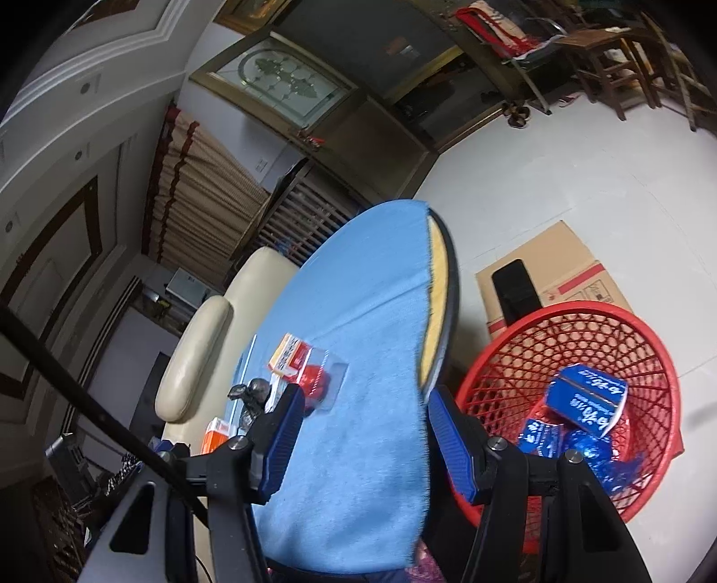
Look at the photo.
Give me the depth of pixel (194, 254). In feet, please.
12.4 feet
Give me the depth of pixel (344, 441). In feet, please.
1.0 feet
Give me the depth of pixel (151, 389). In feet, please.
11.1 feet
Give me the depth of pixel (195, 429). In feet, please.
2.6 feet
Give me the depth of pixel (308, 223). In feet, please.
7.8 feet
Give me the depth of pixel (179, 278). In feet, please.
13.1 feet
